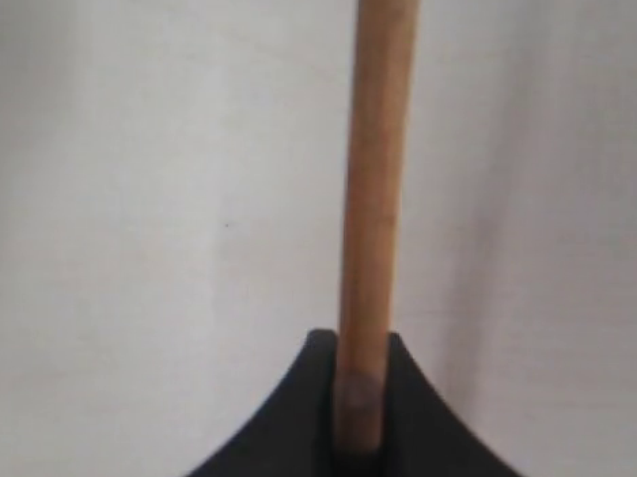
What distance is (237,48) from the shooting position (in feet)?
0.549

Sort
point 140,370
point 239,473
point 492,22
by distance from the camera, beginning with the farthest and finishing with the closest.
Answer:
point 140,370, point 492,22, point 239,473

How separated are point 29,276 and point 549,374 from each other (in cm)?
13.9

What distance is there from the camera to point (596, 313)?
0.543 ft

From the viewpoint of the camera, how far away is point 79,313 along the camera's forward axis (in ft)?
0.605

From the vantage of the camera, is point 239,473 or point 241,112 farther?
point 241,112

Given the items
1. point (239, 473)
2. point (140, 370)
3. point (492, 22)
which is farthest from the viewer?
point (140, 370)

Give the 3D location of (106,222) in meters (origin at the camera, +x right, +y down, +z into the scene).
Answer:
(-0.056, -0.004, 0.179)

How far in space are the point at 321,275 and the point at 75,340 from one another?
0.070m

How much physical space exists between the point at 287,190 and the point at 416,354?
5.4cm

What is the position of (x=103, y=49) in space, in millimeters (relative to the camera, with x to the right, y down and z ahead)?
(-55, -48, 172)

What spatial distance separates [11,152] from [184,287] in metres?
0.058

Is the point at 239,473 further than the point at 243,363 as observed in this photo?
No

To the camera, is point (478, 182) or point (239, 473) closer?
point (239, 473)

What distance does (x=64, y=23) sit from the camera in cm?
17.2

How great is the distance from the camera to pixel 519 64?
159 millimetres

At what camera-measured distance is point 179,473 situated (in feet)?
0.619

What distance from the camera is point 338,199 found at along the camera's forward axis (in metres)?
0.170

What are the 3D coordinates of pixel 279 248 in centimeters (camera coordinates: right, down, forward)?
(-1.0, 0.2, 17.4)

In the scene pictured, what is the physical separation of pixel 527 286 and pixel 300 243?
5.8 cm

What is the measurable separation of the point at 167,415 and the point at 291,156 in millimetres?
78

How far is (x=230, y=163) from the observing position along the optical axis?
0.172 m

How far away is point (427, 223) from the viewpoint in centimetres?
16.8
